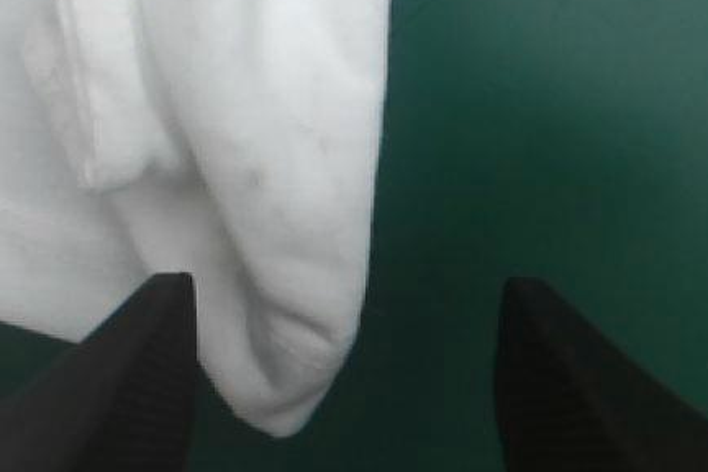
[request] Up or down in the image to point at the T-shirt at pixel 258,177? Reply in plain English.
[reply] In the picture, up.
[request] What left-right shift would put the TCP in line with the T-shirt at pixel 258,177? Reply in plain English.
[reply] It comes to 13 mm left.
